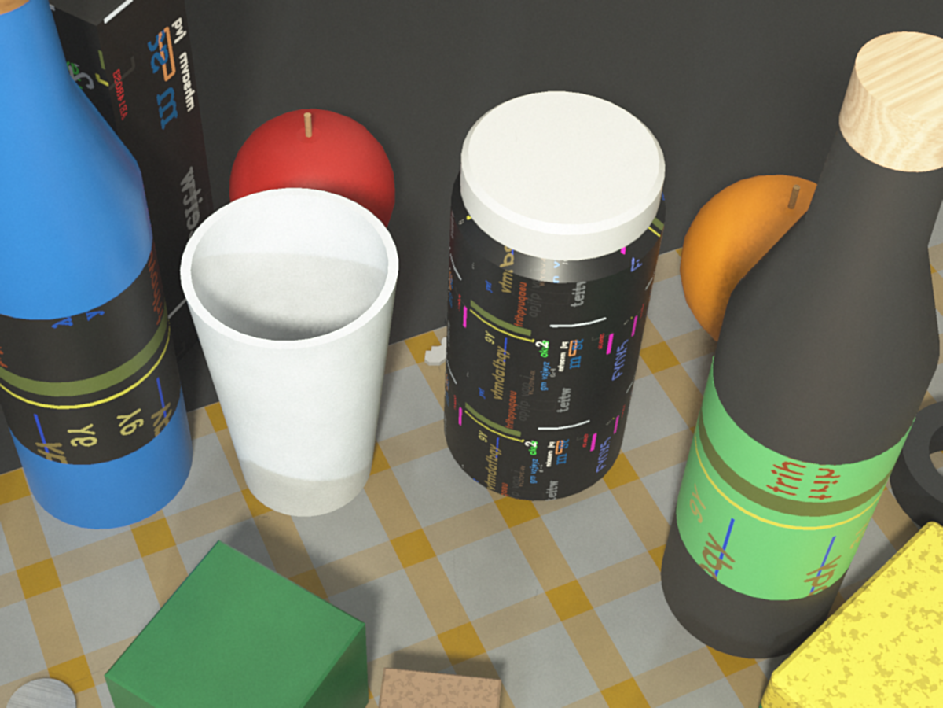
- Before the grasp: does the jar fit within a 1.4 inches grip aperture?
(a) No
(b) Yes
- (a)
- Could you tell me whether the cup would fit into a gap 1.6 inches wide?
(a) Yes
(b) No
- (b)
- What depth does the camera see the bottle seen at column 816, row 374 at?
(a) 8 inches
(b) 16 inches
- (b)
